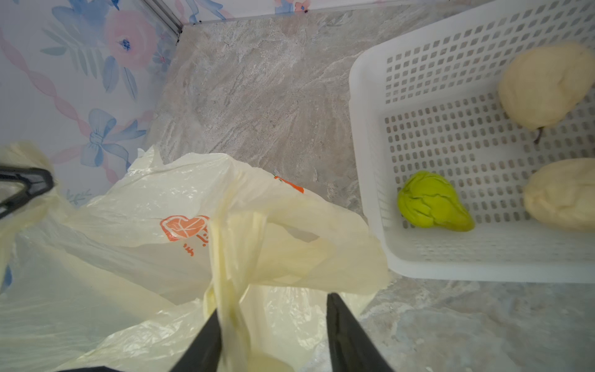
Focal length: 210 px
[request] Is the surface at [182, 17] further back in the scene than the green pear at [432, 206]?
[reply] Yes
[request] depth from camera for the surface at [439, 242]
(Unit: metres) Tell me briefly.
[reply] Roughly 0.266 metres.
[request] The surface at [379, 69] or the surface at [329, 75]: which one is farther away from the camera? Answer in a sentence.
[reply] That would be the surface at [329, 75].
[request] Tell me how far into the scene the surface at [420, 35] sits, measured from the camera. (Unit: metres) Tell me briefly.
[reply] 0.259 metres from the camera.
